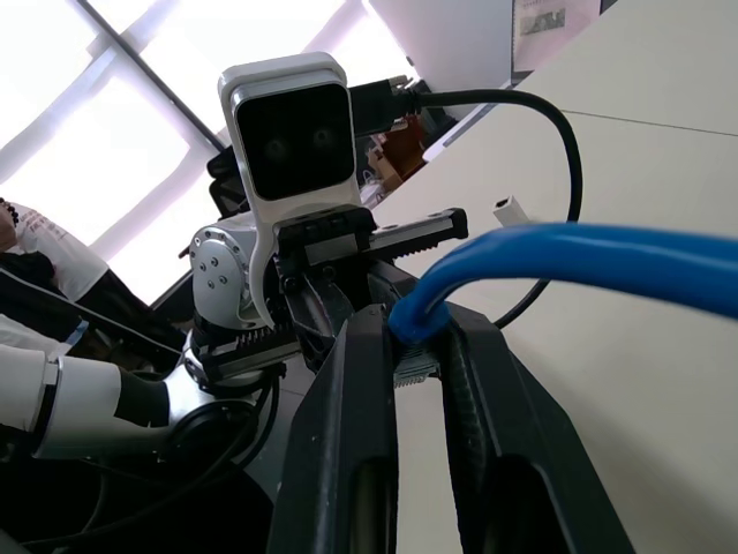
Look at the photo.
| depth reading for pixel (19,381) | 26.4 centimetres |
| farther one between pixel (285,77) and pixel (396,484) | pixel (285,77) |
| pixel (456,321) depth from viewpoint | 8.0 centimetres |
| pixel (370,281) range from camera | 16.0 centimetres |
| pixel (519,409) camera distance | 6.5 centimetres |
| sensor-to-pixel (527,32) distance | 112.3 centimetres |
